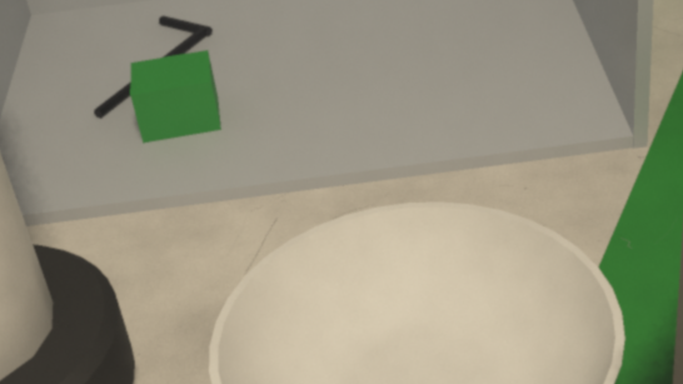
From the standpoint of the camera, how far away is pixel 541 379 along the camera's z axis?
1.367 ft

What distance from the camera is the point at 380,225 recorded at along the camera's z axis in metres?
0.458

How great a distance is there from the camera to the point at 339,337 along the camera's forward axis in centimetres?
44.6

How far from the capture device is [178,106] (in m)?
0.556

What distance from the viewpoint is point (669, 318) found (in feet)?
1.450

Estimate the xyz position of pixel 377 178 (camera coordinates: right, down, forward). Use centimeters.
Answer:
(1.6, -0.6, 53.0)

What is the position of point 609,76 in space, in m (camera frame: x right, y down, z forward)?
(0.124, -0.053, 0.558)

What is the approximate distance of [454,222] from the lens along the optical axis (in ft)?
1.490

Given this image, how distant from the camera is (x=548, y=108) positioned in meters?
0.549

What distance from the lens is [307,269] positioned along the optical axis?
0.450m

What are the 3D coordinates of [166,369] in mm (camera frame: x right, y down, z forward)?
(-64, 66, 454)

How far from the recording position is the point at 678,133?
53.1cm
